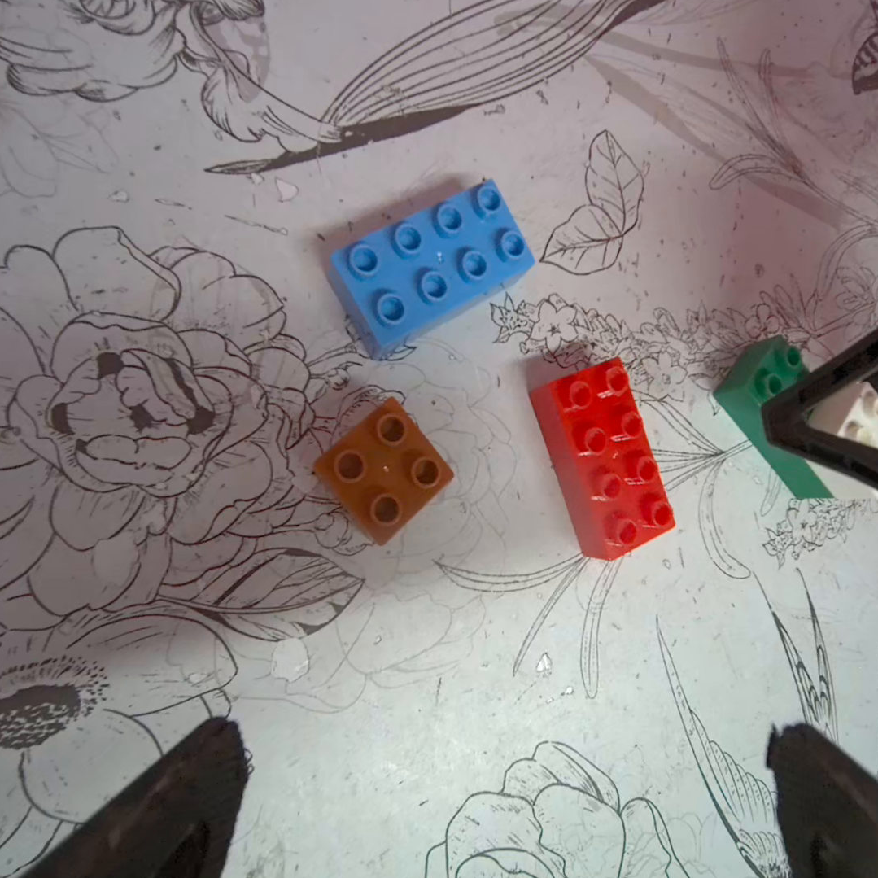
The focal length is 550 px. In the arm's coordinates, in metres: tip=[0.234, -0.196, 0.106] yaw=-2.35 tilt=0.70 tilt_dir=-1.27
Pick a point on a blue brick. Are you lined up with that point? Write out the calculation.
Blue brick: pixel (431, 264)
Spot straight below the gripper: (404, 642)
Error right in the picture ≈ 0.002 m
Error up in the picture ≈ 0.117 m
Picture right, in the arm's axes = (cos(yaw), sin(yaw)) = (cos(-2.35), sin(-2.35)) = (-0.703, -0.711)
Picture up, in the arm's axes = (-sin(yaw), cos(yaw)) = (0.711, -0.703)
Move = error right * picture right + error up * picture up = 0.002 * (-0.703, -0.711) + 0.117 * (0.711, -0.703) = (0.082, -0.084) m
New position = tip + move = (0.234, -0.196) + (0.082, -0.084) = (0.316, -0.280) m
Length of the move = sqrt(0.082^2 + (-0.084)^2) = 0.117 m
Lined up (within 0.02 m)? 0.117 >= 0.02, so no
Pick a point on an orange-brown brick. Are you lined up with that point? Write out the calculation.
Orange-brown brick: pixel (383, 470)
Spot straight below the gripper: (404, 642)
Error right in the picture ≈ -0.012 m
Error up in the picture ≈ 0.053 m
Picture right, in the arm's axes = (cos(yaw), sin(yaw)) = (cos(-2.35), sin(-2.35)) = (-0.703, -0.711)
Picture up, in the arm's axes = (-sin(yaw), cos(yaw)) = (0.711, -0.703)
Move = error right * picture right + error up * picture up = -0.012 * (-0.703, -0.711) + 0.053 * (0.711, -0.703) = (0.046, -0.029) m
New position = tip + move = (0.234, -0.196) + (0.046, -0.029) = (0.280, -0.225) m
Length of the move = sqrt(0.046^2 + (-0.029)^2) = 0.054 m
Lined up (within 0.02 m)? 0.054 >= 0.02, so no
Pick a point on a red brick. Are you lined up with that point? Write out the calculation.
Red brick: pixel (605, 453)
Spot straight below the gripper: (404, 642)
Error right in the picture ≈ 0.068 m
Error up in the picture ≈ 0.061 m
Picture right, in the arm's axes = (cos(yaw), sin(yaw)) = (cos(-2.35), sin(-2.35)) = (-0.703, -0.711)
Picture up, in the arm's axes = (-sin(yaw), cos(yaw)) = (0.711, -0.703)
Move = error right * picture right + error up * picture up = 0.068 * (-0.703, -0.711) + 0.061 * (0.711, -0.703) = (-0.004, -0.091) m
New position = tip + move = (0.234, -0.196) + (-0.004, -0.091) = (0.230, -0.287) m
Length of the move = sqrt((-0.004)^2 + (-0.091)^2) = 0.091 m
Lined up (within 0.02 m)? 0.091 >= 0.02, so no
